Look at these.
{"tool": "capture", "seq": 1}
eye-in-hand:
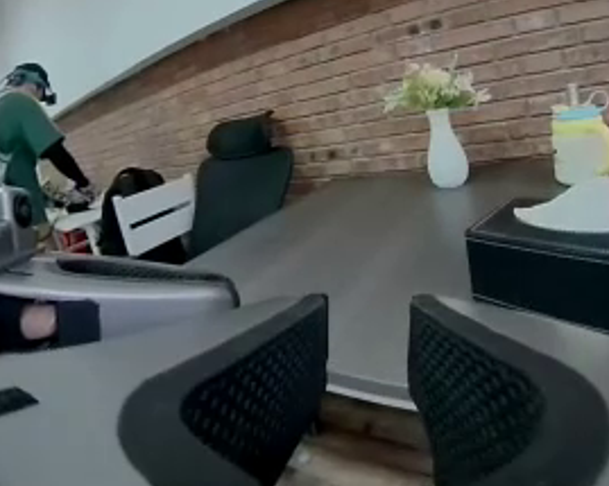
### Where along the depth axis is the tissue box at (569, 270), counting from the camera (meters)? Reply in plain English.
Estimated at 0.27 meters.

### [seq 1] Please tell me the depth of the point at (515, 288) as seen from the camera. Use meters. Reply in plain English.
Depth: 0.34 meters.

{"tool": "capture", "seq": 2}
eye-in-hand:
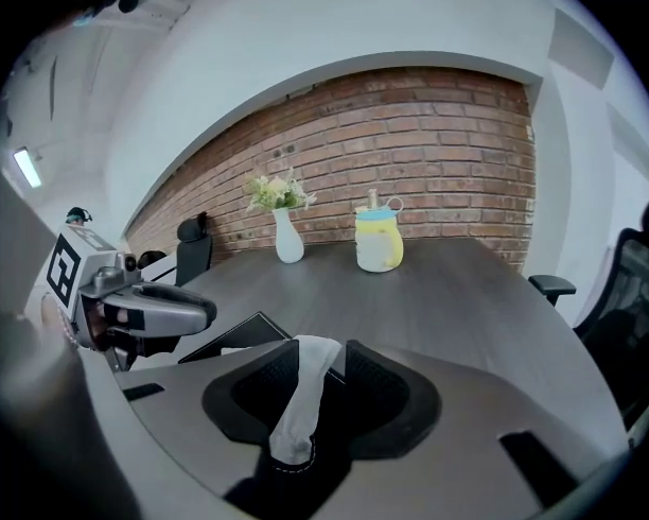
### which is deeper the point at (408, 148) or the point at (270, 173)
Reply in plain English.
Farther: the point at (270, 173)

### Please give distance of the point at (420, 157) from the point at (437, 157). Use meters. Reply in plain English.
Roughly 0.07 meters.

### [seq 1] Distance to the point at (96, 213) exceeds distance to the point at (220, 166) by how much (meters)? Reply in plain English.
Just about 0.33 meters.

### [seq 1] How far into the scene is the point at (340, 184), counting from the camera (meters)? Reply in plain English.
It's about 1.10 meters away.

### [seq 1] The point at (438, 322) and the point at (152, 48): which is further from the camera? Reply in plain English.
The point at (152, 48).

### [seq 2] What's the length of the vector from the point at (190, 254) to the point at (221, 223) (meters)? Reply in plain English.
It comes to 0.28 meters.

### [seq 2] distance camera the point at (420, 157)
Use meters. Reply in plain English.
Estimated at 0.48 meters.

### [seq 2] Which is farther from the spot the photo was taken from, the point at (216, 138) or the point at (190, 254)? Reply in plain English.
My answer is the point at (190, 254).

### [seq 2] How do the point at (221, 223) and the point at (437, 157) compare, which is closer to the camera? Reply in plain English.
The point at (437, 157), I think.

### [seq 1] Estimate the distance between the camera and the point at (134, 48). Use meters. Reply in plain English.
The point at (134, 48) sits about 1.39 meters away.

